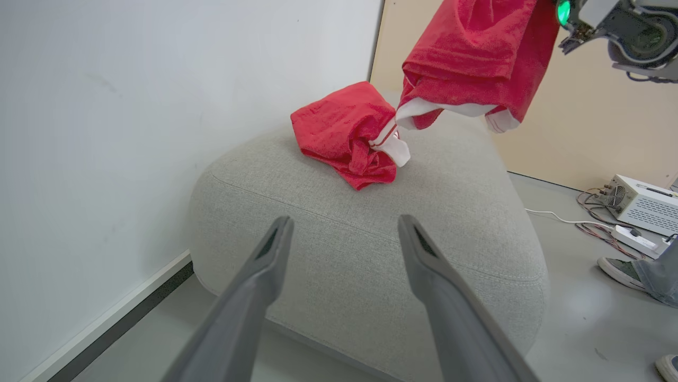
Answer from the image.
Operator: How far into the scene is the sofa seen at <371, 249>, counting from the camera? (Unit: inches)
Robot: Approximately 13.1 in.
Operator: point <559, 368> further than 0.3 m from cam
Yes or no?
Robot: Yes.
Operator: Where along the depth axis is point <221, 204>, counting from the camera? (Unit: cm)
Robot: Approximately 38.2 cm.
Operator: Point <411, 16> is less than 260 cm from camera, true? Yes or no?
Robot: Yes.
